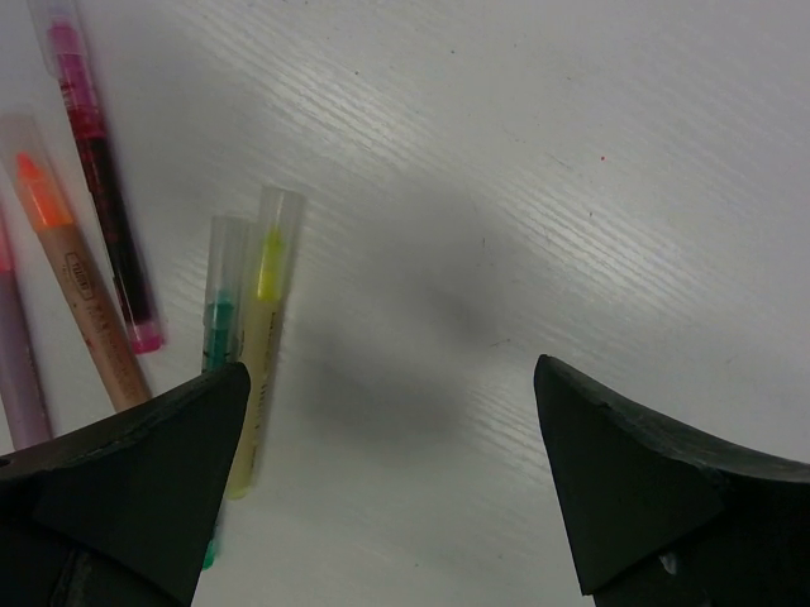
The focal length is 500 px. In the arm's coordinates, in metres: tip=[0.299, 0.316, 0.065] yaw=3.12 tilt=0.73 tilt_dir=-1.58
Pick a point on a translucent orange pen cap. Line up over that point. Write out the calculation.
Translucent orange pen cap: pixel (23, 154)
Where the gripper would land: (394, 346)
Error right in the image: about -0.126 m
Error up in the image: about 0.069 m
Image right, in the arm's axes = (cos(yaw), sin(yaw)) = (cos(3.12), sin(3.12)) = (-1.000, 0.022)
Image up, in the arm's axes = (-sin(yaw), cos(yaw)) = (-0.022, -1.000)
Move = error right * image right + error up * image up = -0.126 * (-1.000, 0.022) + 0.069 * (-0.022, -1.000) = (0.124, -0.072) m
Goal = tip + move = (0.299, 0.316) + (0.124, -0.072) = (0.423, 0.244) m
Length of the move = sqrt(0.124^2 + (-0.072)^2) = 0.143 m
Lined up already (within 0.02 m)? 0.143 >= 0.02, so no
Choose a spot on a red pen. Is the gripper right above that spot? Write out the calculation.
Red pen: pixel (57, 25)
Where the gripper would land: (394, 346)
Error right in the image: about -0.108 m
Error up in the image: about 0.110 m
Image right, in the arm's axes = (cos(yaw), sin(yaw)) = (cos(3.12), sin(3.12)) = (-1.000, 0.022)
Image up, in the arm's axes = (-sin(yaw), cos(yaw)) = (-0.022, -1.000)
Move = error right * image right + error up * image up = -0.108 * (-1.000, 0.022) + 0.110 * (-0.022, -1.000) = (0.106, -0.112) m
Goal = tip + move = (0.299, 0.316) + (0.106, -0.112) = (0.405, 0.204) m
Length of the move = sqrt(0.106^2 + (-0.112)^2) = 0.154 m
Lined up (within 0.02 m)? 0.154 >= 0.02, so no
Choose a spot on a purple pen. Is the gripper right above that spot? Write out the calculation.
Purple pen: pixel (20, 392)
Where the gripper would land: (394, 346)
Error right in the image: about -0.140 m
Error up in the image: about -0.016 m
Image right, in the arm's axes = (cos(yaw), sin(yaw)) = (cos(3.12), sin(3.12)) = (-1.000, 0.022)
Image up, in the arm's axes = (-sin(yaw), cos(yaw)) = (-0.022, -1.000)
Move = error right * image right + error up * image up = -0.140 * (-1.000, 0.022) + (-0.016) * (-0.022, -1.000) = (0.140, 0.013) m
Goal = tip + move = (0.299, 0.316) + (0.140, 0.013) = (0.439, 0.329) m
Length of the move = sqrt(0.140^2 + 0.013^2) = 0.141 m
Lined up (within 0.02 m)? 0.141 >= 0.02, so no
